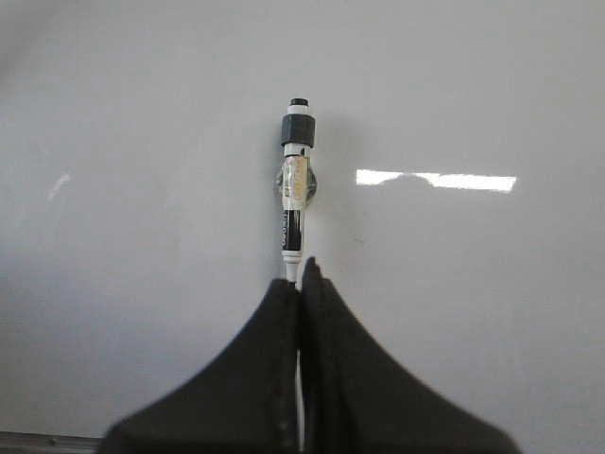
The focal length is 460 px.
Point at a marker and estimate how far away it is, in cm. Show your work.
Position in the image: (297, 183)
Edges: (297, 98), (297, 271)
Span in pixels = 271 - 98 = 173 px
Actual span ≈ 12.6 cm
Distance = focal length · actual span / span in pixels = 460 · 12.6 / 173 = 33.5 cm
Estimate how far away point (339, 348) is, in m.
0.086
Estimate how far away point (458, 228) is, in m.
0.347
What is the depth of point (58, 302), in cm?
35.5
